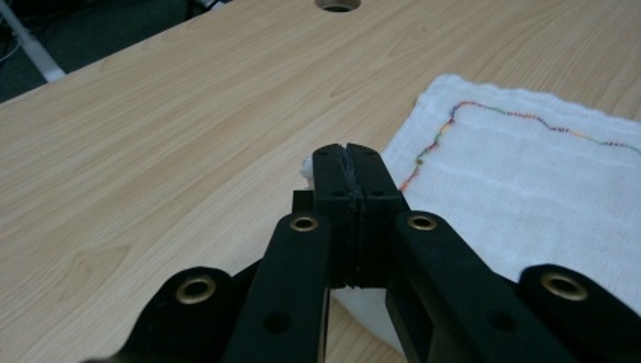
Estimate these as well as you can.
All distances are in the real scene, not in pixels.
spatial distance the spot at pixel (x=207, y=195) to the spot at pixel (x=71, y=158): 10.1 centimetres
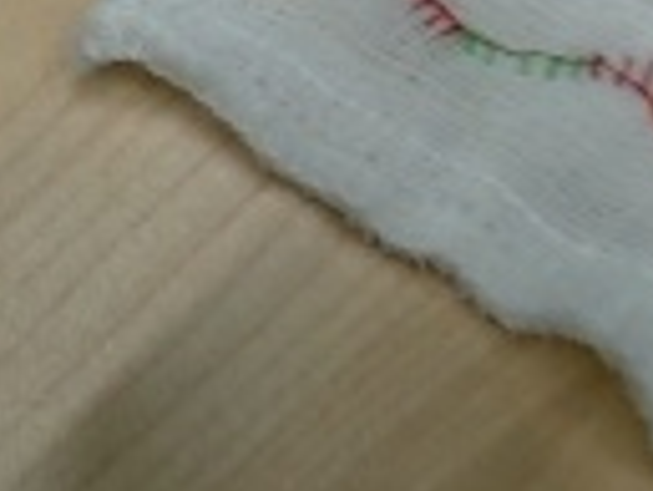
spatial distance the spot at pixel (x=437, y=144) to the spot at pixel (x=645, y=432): 4.0 centimetres
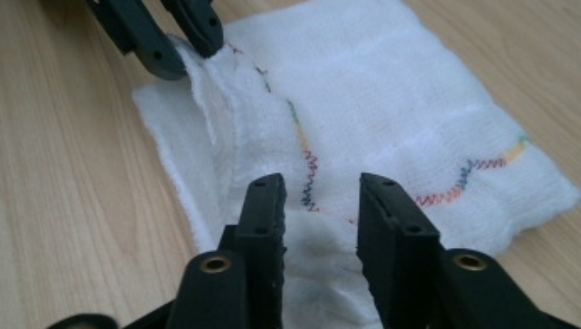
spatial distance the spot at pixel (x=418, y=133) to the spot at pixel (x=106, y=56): 16.1 centimetres
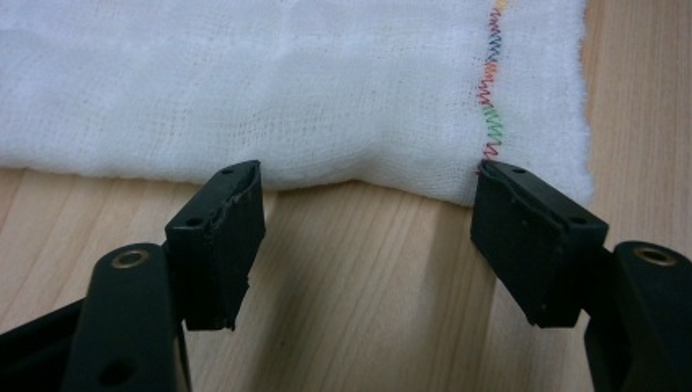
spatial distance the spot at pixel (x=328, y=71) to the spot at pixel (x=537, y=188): 7.2 centimetres
